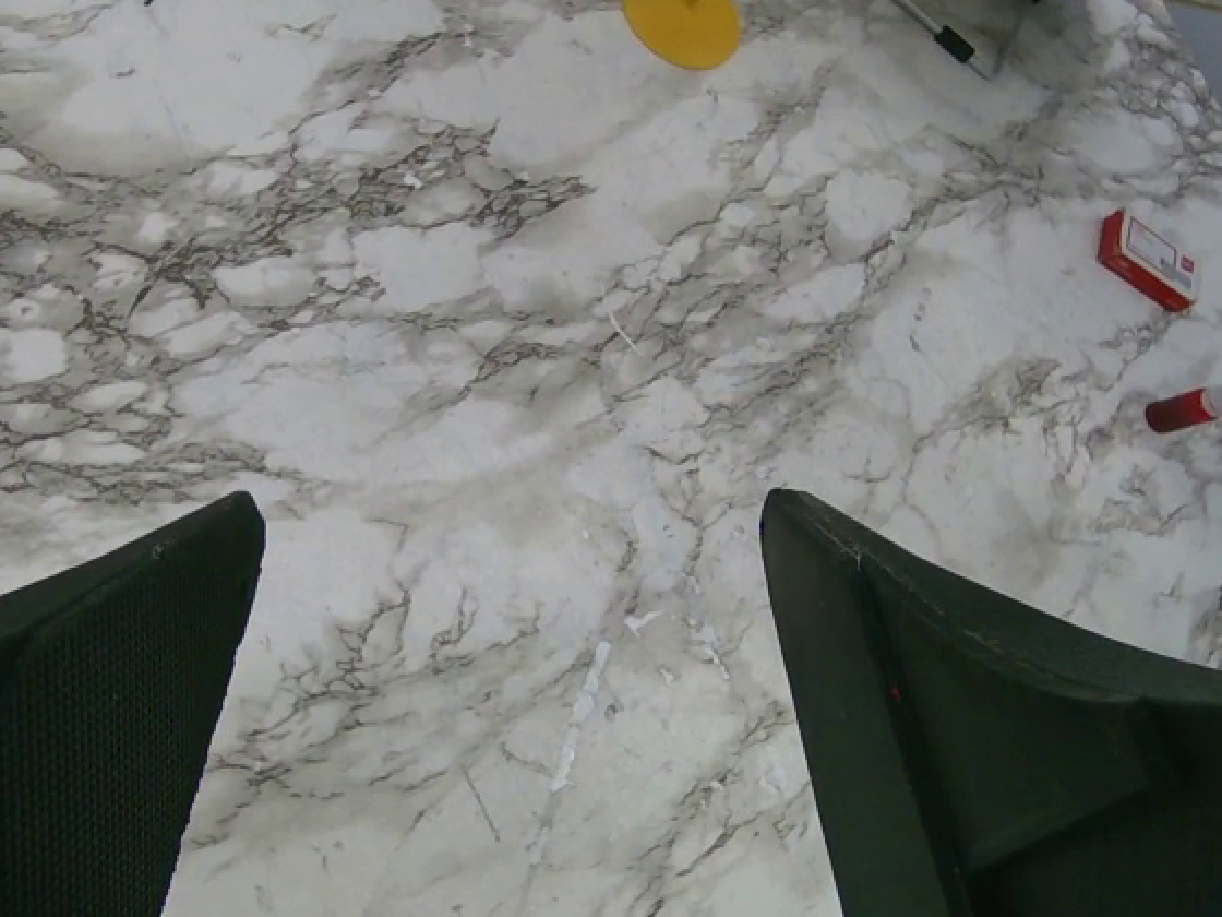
Prompt: How long is it, the small red-and-white box? Give it in centimeters.
Response: 7.5

